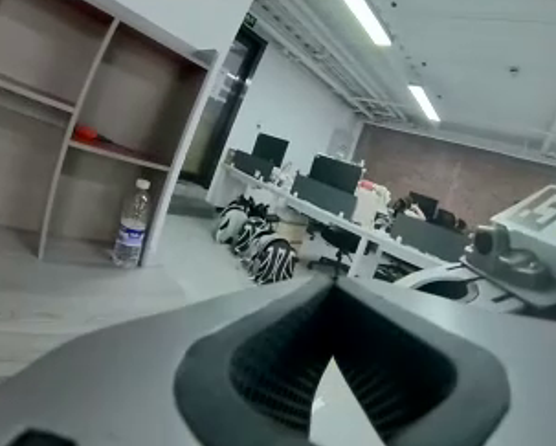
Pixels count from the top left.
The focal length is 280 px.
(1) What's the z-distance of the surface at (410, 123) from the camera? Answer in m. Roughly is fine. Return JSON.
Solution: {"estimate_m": 4.6}
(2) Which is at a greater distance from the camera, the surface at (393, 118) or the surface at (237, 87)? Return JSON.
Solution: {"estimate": "surface at (393, 118)"}
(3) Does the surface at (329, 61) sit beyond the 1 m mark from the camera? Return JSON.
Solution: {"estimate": true}
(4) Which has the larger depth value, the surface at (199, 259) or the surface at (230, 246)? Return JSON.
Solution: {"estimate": "surface at (230, 246)"}
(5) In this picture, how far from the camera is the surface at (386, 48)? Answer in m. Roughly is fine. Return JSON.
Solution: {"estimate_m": 2.6}
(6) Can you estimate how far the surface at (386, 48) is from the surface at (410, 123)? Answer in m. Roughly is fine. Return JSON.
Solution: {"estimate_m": 2.3}
